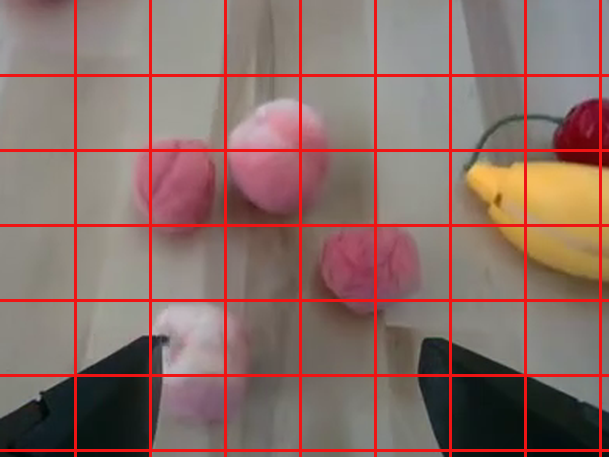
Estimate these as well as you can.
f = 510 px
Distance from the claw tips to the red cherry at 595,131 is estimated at 142 mm.
